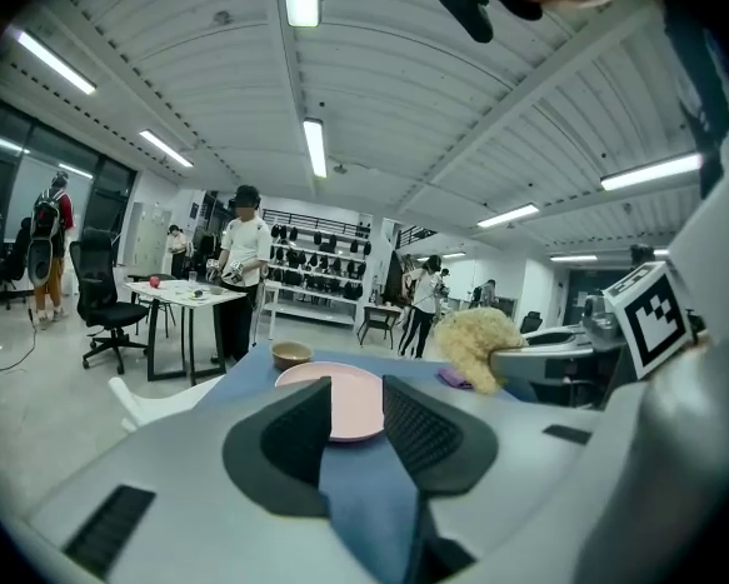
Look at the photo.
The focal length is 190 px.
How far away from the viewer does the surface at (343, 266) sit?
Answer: From the viewpoint of this photo, the surface at (343, 266) is 3.61 m away.
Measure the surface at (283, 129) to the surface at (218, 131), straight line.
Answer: In the real scene, the surface at (283, 129) and the surface at (218, 131) are separated by 1.10 m, point to point.
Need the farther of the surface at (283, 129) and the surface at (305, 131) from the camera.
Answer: Measured from the camera, the farther of the surface at (283, 129) and the surface at (305, 131) is the surface at (283, 129).
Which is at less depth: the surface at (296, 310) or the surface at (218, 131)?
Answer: Looking at the surface at (296, 310) and the surface at (218, 131), the camera sits closer to the surface at (218, 131).
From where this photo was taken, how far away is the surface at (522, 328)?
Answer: The depth at the surface at (522, 328) is 3.81 m.
